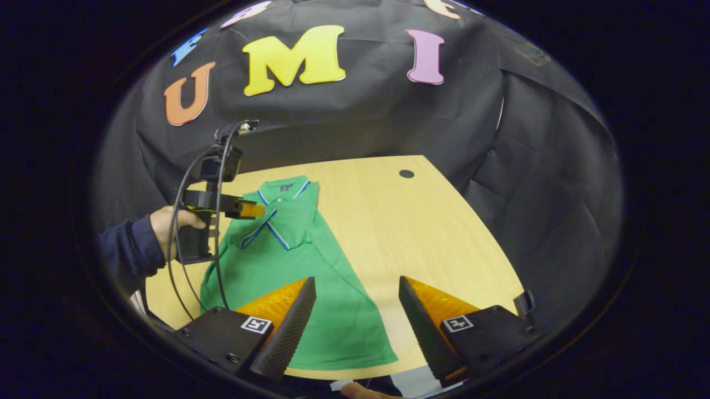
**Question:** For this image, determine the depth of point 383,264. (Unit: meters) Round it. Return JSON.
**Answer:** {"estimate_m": 0.34}

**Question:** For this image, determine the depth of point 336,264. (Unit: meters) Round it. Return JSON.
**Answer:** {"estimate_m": 0.34}

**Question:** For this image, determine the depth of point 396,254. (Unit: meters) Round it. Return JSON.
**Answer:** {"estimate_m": 0.35}

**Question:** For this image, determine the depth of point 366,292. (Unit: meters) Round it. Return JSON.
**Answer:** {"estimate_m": 0.29}

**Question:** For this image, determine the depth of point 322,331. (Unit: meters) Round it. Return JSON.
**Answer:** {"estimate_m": 0.22}

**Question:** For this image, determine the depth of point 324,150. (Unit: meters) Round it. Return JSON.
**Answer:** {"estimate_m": 0.64}

